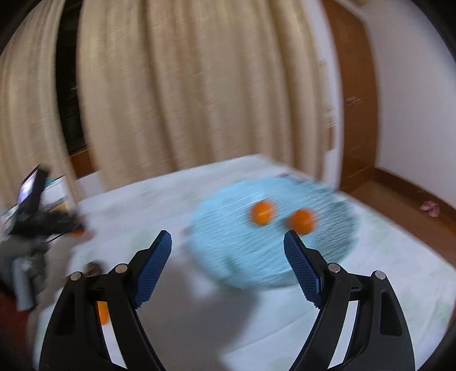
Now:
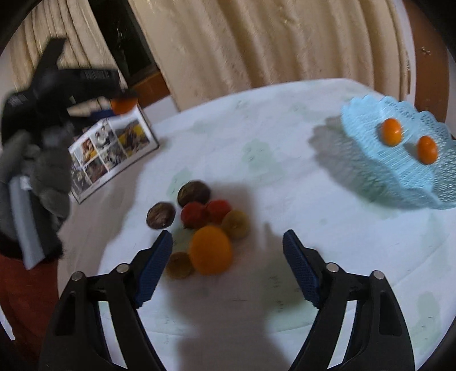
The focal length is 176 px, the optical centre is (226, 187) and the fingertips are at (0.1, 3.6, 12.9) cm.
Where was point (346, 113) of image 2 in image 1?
[207, 207]
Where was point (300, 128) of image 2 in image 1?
[181, 218]
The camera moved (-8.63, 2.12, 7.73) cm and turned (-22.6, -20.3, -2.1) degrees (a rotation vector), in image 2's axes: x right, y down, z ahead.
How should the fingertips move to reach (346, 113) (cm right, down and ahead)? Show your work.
In image 1: (207, 207)
Lens distortion: too large to triangulate
Depth: about 16.8 cm
Right of the camera: about 15.2 cm
Down from the camera: about -9.2 cm
From the fingertips = (right, down, depth) - fingertips = (15.2, -9.2, 16.8) - (0.1, 3.6, 12.9) = (15.1, -12.8, 3.9) cm
Would closing now pinch that exact spot? no
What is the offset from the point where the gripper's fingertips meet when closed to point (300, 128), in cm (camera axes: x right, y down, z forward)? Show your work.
In image 1: (181, 218)
Lens distortion: too large to triangulate
Depth: about 25.9 cm
Right of the camera: about 12.1 cm
Down from the camera: about -9.6 cm
From the fingertips = (right, down, depth) - fingertips = (12.1, -9.6, 25.9) - (0.1, 3.6, 12.9) = (12.0, -13.2, 13.0) cm
Would closing now pinch that exact spot? no
